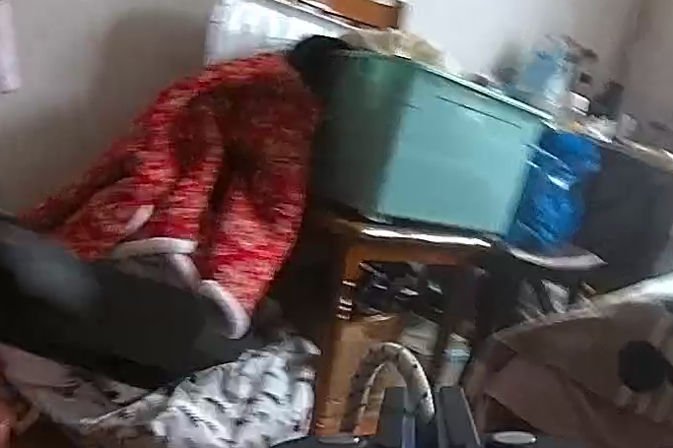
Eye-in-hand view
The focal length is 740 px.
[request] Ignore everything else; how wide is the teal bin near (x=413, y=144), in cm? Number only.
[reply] 29
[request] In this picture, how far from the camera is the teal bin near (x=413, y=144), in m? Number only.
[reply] 1.35
